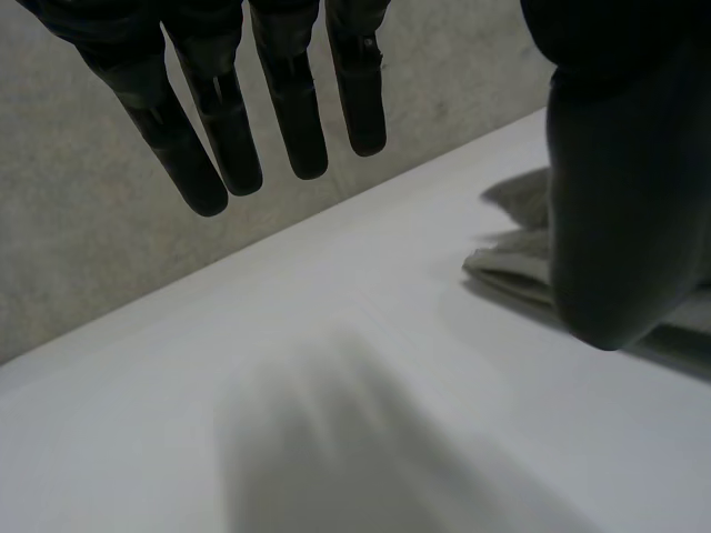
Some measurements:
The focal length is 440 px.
**Question:** Give me the direct distance from point (419, 71) to point (34, 171). Use m. Reply in plain English.
**Answer:** Approximately 0.575 m.

**Question:** Work out how far point (473, 62) is from the camera's viewpoint. Use m. Reply in plain English.
**Answer:** Maybe 0.743 m.

**Question:** distance from camera to point (34, 171) (m)? Reply in plain English.
**Answer:** Depth: 0.554 m.

